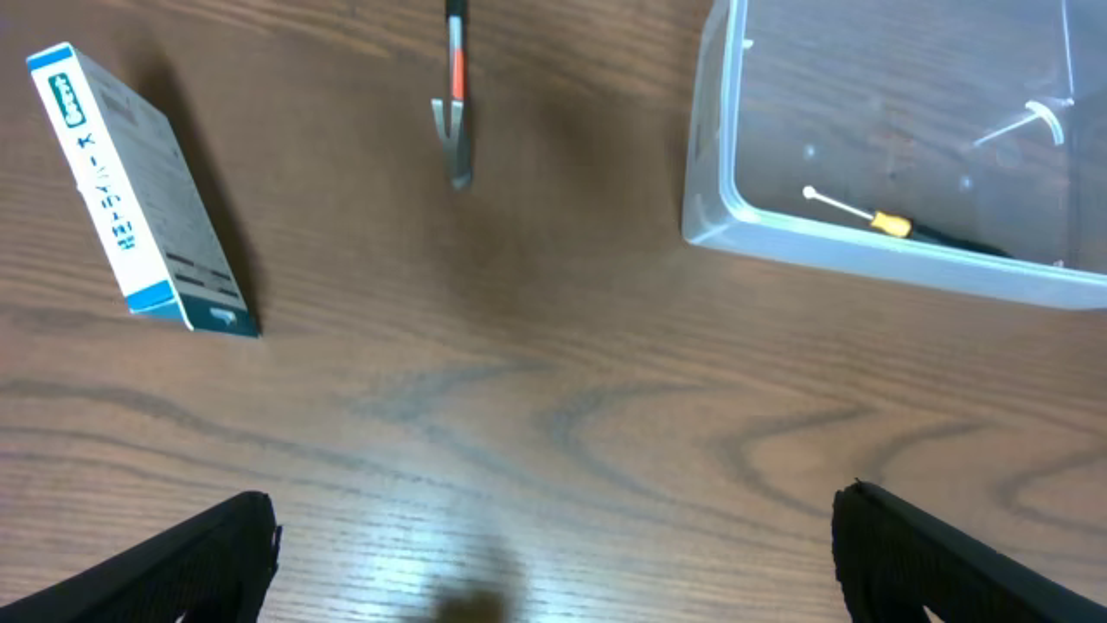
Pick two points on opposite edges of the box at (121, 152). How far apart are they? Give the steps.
Physical size ≈ 14.7 cm
Endpoints: (79, 52), (197, 329)
Size in pixels = sqrt((197 - 79)^2 + (329 - 52)^2) = 301 px
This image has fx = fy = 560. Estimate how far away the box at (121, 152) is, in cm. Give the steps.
Distance from the camera = focal length * physical size / size in pixels = 560 * 14.7 / 301 = 27.3 cm
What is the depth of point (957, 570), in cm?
6.7
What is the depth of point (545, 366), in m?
0.341
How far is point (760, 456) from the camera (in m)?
0.351
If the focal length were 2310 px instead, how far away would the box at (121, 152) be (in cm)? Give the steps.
Distance from the camera = focal length * physical size / size in pixels = 2310 * 14.7 / 301 = 112.8 cm
